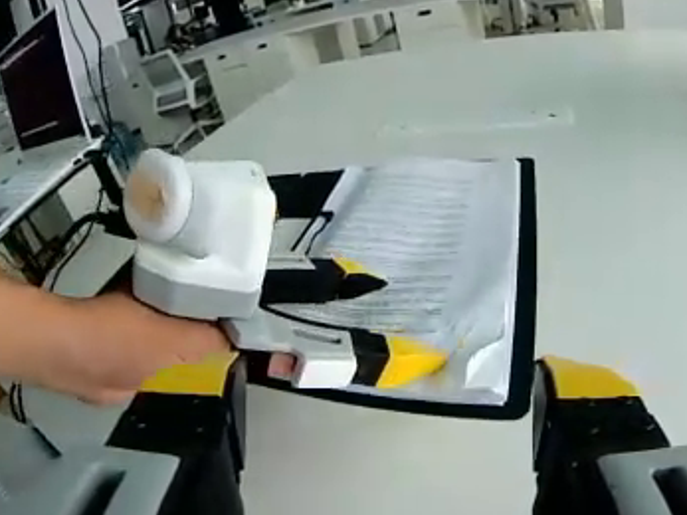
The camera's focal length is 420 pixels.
Depth estimate for pixel column 173, row 137, please. Answer in inches. Leave out the unit. 130.0
camera to pixel column 392, row 147 distance pls
Answer in inches. Leave out the unit. 22.3
How far off is pixel column 183, row 393 from whoever took this picture in inches? Leave out the unit. 3.6
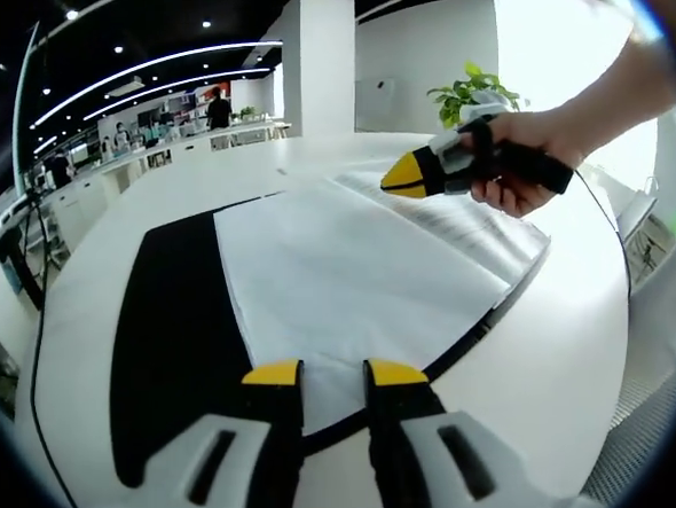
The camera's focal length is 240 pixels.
Depth estimate for pixel column 364, row 125, please. Answer in inches. Leave out the unit. 131.3
camera to pixel column 408, row 100 distance pls
Answer in inches. Leave out the unit. 103.8
How far off is pixel column 354, row 345 from whoever took this picture in inches? Leave out the unit. 5.2
